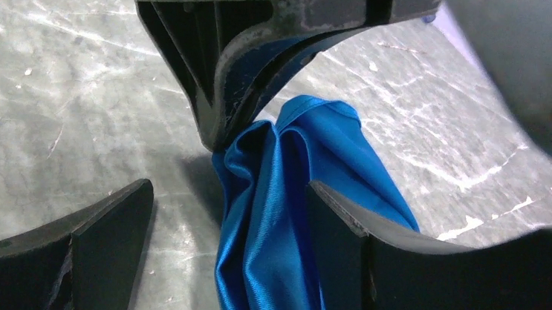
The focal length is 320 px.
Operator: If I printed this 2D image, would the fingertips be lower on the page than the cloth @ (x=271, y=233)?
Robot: no
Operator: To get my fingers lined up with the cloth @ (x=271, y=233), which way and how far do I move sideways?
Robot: 0.7 in to the right
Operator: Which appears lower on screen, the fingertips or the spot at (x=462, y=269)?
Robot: the spot at (x=462, y=269)
